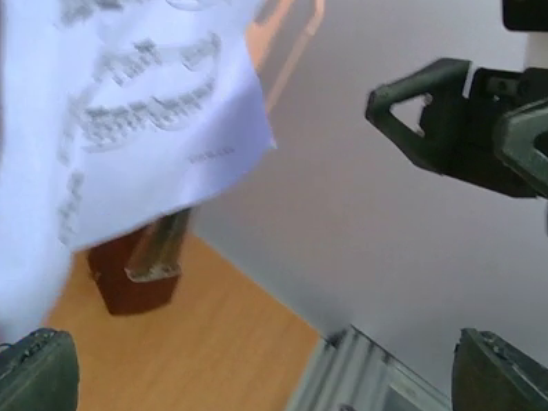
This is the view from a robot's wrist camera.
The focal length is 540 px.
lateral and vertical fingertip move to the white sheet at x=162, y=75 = left 0.04 m and up 0.01 m
